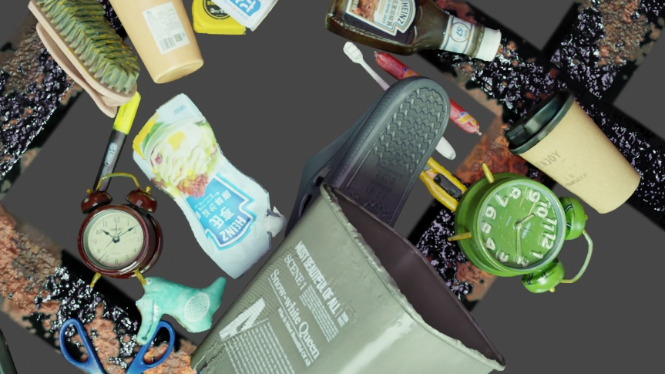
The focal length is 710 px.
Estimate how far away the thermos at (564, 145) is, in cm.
77.7
